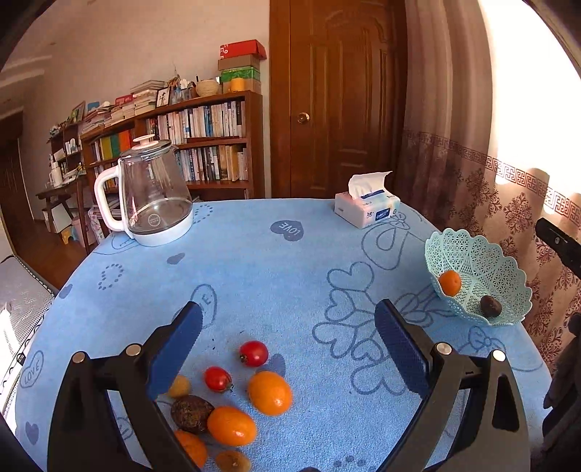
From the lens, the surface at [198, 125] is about 1.14 m away.
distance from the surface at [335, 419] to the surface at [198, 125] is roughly 1.43 m
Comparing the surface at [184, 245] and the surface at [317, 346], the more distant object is the surface at [184, 245].
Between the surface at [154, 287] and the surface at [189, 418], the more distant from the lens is the surface at [154, 287].
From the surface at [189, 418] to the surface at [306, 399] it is 0.11 m.
